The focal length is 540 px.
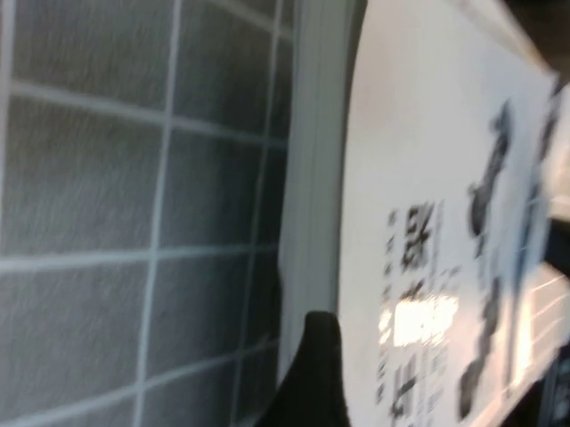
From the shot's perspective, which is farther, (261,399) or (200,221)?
(261,399)

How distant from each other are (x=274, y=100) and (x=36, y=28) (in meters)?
0.10

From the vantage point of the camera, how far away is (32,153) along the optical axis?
133 millimetres

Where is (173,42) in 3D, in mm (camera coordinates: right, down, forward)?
(-33, -55, 167)

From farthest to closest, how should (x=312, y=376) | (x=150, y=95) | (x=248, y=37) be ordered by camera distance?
(x=248, y=37)
(x=150, y=95)
(x=312, y=376)

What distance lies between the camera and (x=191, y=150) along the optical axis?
0.18 metres

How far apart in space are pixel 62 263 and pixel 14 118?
0.04 meters

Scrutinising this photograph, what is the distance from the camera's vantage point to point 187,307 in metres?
0.18

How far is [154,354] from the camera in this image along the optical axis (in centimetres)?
17.5

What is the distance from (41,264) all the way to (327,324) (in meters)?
0.08

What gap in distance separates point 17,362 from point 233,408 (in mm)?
97

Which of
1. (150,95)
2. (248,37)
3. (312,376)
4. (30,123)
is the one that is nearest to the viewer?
(312,376)

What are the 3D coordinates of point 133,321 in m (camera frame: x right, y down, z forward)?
(-0.046, 0.031, 0.166)

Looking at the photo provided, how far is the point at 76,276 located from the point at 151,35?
73 mm

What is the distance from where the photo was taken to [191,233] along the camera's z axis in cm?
18.1

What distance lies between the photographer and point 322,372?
0.09 meters

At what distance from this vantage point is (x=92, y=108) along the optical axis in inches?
5.74

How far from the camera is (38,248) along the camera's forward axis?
13.9 cm

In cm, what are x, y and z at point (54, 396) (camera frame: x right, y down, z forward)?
(-6.2, 4.8, 14.8)

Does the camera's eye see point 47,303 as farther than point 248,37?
No

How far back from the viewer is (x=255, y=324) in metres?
0.22
